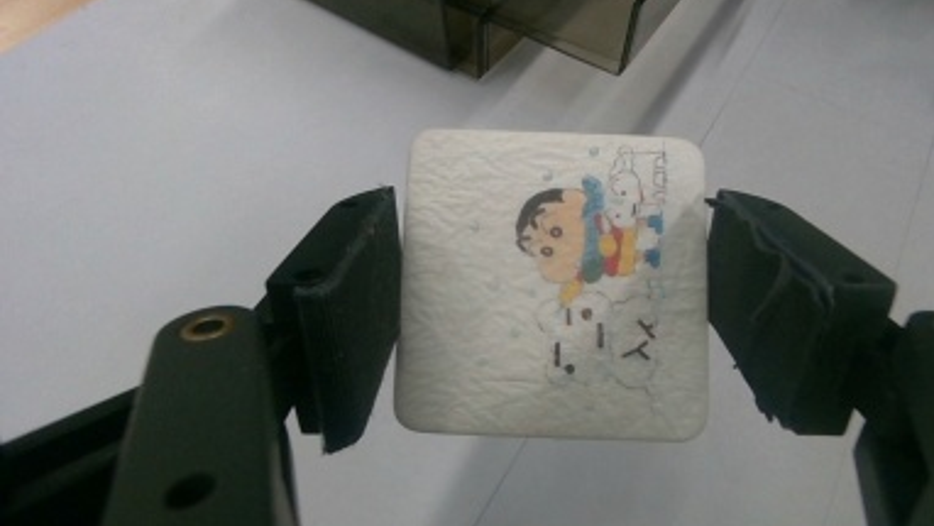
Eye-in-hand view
camera to the small square card distance pls
Tell me briefly.
Estimated at 9.1 cm.
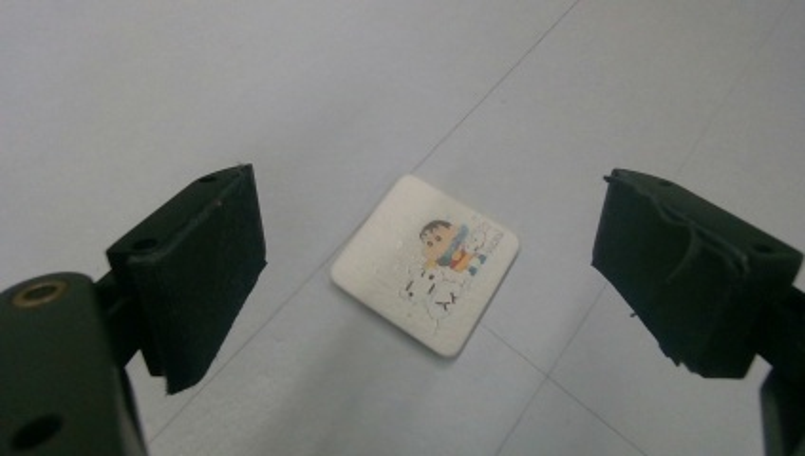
camera to the small square card distance pls
Tell me briefly.
Estimated at 16.2 cm.
